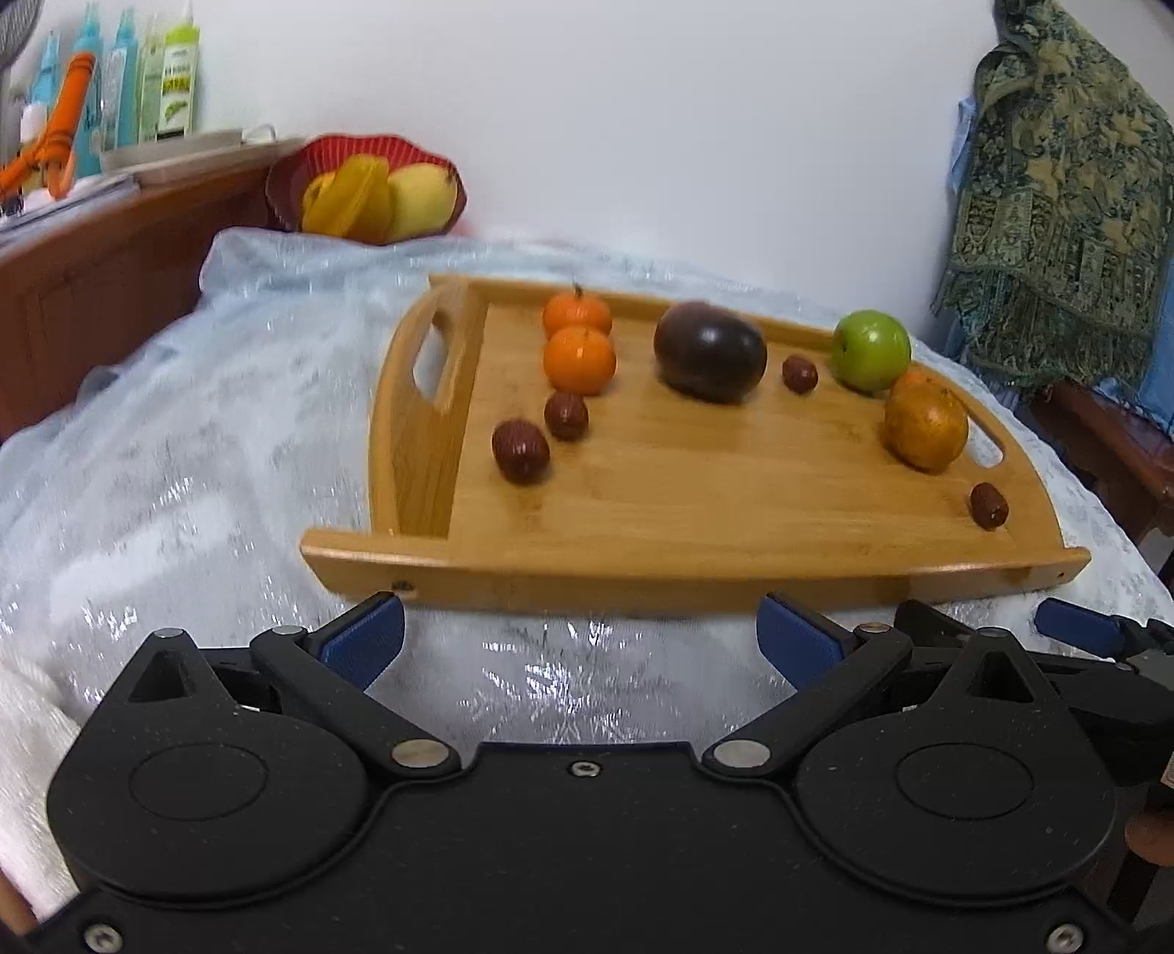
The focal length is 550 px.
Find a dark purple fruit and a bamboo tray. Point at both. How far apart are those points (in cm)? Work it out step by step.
Dark purple fruit: pixel (519, 445), depth ~ 20.8 cm
Bamboo tray: pixel (682, 505), depth ~ 22.3 cm
Gap in the image plane ~ 6.9 cm
Depth gap = 22.3 - 20.8 = 1.5 cm
Total distance = sqrt(gap in the image plane**2 + depth gap**2) = sqrt(6.9**2 + 1.5**2) = 7.1 cm
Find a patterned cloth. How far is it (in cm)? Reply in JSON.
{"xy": [1025, 312], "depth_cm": 58.6}
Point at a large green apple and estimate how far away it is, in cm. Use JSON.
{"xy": [870, 343], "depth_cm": 32.5}
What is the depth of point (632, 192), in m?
0.650
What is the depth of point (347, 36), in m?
0.494
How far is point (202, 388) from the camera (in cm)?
25.9
